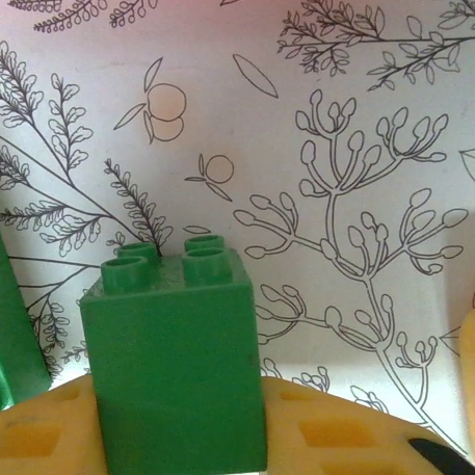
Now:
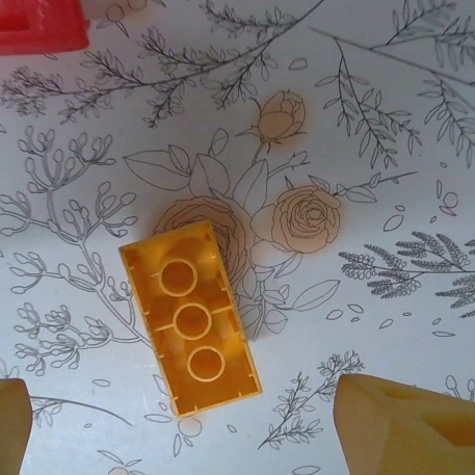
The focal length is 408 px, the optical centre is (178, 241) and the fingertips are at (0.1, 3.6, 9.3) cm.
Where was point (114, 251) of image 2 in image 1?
[417, 295]
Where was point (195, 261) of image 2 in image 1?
out of view
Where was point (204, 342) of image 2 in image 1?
out of view
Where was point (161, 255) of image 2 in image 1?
out of view
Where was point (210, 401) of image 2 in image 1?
out of view
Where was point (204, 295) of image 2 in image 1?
out of view
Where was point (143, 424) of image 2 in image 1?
out of view
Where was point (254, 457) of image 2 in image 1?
out of view
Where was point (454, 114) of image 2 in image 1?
out of view
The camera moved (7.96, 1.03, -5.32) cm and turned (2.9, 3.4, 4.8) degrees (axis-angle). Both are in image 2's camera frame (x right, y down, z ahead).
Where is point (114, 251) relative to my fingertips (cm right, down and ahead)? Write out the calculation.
In image 1: (417, 295)
Lens distortion: small
Without the rotation = (417, 295) rotated by (-2.9, -3.4, -4.8) degrees = (391, 295)
Parallax in x = 391 - 114 = 277 px
Pixels from centre = 391 - 178 = 213 px
Depth = (focal length * move right - pixels from centre * move ahead) / parallax = (408 * 7.96 - 213 * (-5.32)) / 277 = (3247.68 - (-1133.16)) / 277 = 4380.84 / 277 = 15.8 cm
Right of the camera = (x - centre x) * depth / focal length = (114 - 178) * 15.8 / 408 = -2.5 cm
Down from the camera = (y - centre y) * depth / focal length = (251 - 241) * 15.8 / 408 = 0.4 cm
From the fingertips = (right, down, depth) - fingertips = (-2.5, 0.4, 15.8) - (0.1, 3.6, 9.3) = (-2.6, -3.2, 6.5) cm
Between the fingers? no
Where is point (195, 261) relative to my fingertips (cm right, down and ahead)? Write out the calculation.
In image 1: out of view, so can't triangulate
Depth by eye: about 14.2 cm
Right of the camera = (x - centre x) * depth / focal length = (195 - 178) * 14.2 / 408 = 0.6 cm
Down from the camera = (y - centre y) * depth / focal length = (261 - 241) * 14.2 / 408 = 0.7 cm
From the fingertips = (right, down, depth) - fingertips = (0.6, 0.7, 14.2) - (0.1, 3.6, 9.3) = (0.5, -2.9, 4.9) cm
Between the fingers? no
